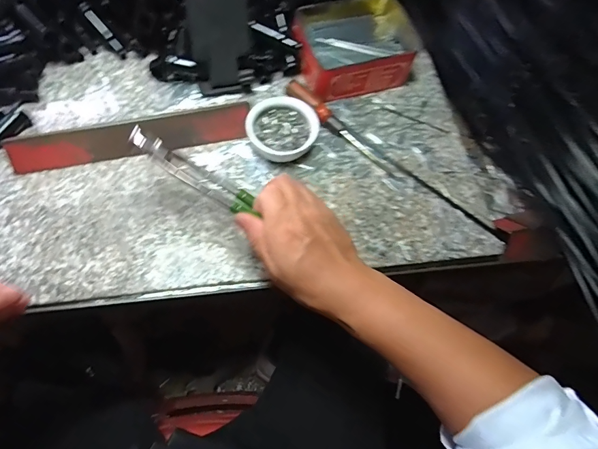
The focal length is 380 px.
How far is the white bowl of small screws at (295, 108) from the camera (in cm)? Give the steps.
Edge pixels: (244, 128), (320, 128)
Real span parallel to the image plane: about 8.1 cm
Span in the image = 320 - 244 = 76 px
Distance from the camera = focal length * real span / span in the image = 380 * 8.1 / 76 = 40.5 cm
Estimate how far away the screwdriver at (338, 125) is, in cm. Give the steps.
Edge pixels: (288, 83), (395, 174)
Real span parallel to the image plane: about 15.2 cm
Span in the image = sqrt((395 - 288)^2 + (174 - 83)^2) = 140 px
Distance from the camera = focal length * real span / span in the image = 380 * 15.2 / 140 = 41.3 cm
